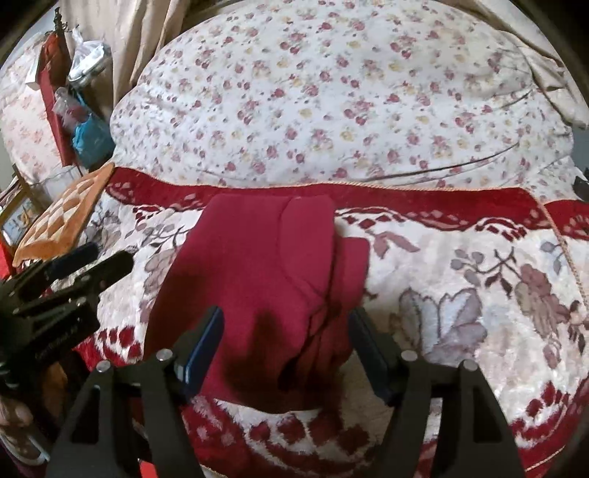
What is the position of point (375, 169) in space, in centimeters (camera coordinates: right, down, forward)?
(18.3, -16.5, 40.6)

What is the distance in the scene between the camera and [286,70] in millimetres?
391

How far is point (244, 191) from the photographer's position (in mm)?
497

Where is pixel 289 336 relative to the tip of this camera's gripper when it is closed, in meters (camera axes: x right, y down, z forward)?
(0.002, 0.022, 0.019)

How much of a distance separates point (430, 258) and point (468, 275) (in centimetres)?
6.0

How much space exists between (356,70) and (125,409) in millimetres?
585

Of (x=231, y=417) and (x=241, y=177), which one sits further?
(x=241, y=177)

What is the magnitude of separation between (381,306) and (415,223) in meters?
0.181

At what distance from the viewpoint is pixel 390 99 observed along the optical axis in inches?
14.27

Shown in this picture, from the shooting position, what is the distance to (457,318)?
181 millimetres

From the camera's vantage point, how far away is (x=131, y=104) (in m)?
0.559

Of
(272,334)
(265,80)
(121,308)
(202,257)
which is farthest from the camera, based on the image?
(265,80)

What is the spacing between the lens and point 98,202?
453 millimetres

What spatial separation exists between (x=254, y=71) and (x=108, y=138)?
2.738 ft

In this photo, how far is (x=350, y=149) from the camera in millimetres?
408

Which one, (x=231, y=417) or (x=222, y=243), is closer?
(x=231, y=417)

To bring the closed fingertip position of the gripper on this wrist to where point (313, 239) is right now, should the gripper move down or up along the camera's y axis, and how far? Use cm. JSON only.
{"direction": "up", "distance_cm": 4.7}

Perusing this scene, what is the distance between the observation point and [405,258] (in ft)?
0.855

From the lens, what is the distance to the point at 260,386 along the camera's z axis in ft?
0.405

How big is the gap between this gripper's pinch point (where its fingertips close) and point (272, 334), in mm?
33

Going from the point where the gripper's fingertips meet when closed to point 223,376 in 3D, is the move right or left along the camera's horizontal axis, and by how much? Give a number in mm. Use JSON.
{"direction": "left", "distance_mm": 43}

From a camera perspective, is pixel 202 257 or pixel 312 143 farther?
pixel 312 143

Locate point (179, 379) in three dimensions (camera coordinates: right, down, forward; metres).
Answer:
(-0.037, 0.046, 0.065)

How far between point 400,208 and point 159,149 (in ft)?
2.169

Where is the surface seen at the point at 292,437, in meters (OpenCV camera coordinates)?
(0.007, 0.160, 0.144)

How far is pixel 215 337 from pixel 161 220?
0.409m

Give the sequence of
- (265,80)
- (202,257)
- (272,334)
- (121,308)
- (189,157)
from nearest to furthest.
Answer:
1. (272,334)
2. (202,257)
3. (121,308)
4. (265,80)
5. (189,157)
